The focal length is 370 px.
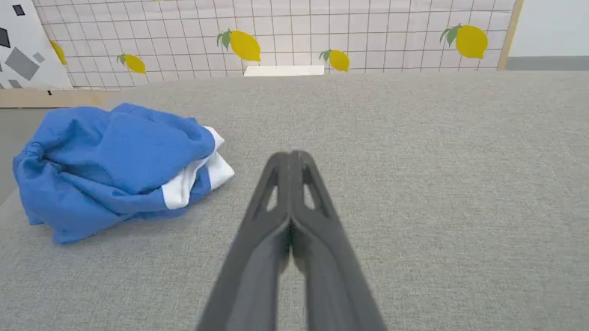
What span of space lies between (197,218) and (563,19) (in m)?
1.209

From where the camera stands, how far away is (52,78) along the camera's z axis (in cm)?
105.6

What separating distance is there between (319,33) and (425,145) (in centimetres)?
66.6

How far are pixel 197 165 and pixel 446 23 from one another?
824 millimetres

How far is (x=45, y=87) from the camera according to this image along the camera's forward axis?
1.081 metres

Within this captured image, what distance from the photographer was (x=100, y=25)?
0.936m

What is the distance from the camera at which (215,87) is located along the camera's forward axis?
47.1 centimetres

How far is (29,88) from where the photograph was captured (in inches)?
42.94

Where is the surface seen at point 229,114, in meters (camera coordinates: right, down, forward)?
(-0.074, -0.059, 0.407)

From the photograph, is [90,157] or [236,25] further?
[236,25]

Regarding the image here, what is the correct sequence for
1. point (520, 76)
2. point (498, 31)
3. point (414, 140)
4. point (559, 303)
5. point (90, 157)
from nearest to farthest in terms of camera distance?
point (559, 303), point (90, 157), point (414, 140), point (520, 76), point (498, 31)

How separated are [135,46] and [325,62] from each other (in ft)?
1.742

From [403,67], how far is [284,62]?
1.043 feet

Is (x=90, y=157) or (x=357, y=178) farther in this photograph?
(x=357, y=178)

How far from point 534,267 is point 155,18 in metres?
0.966

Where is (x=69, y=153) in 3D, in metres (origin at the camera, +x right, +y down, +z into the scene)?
(-0.171, -0.010, 0.267)

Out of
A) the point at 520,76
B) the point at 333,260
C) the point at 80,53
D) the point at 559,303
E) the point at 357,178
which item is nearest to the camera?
the point at 333,260

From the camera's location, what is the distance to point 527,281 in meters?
0.241

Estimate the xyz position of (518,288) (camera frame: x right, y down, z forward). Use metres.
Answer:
(0.140, 0.077, 0.237)

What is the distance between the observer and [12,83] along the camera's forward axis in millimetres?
1085

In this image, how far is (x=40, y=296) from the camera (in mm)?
254

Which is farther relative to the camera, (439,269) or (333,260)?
(439,269)

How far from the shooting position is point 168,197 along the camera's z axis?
0.839ft
